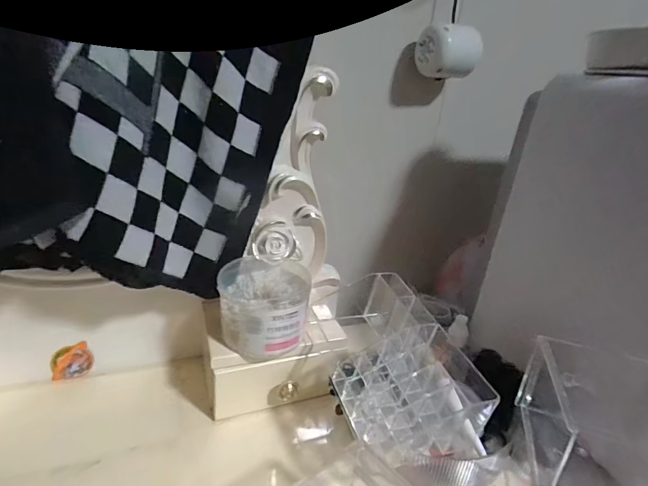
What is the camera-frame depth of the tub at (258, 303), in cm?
52.1
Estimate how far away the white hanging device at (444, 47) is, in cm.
56.6
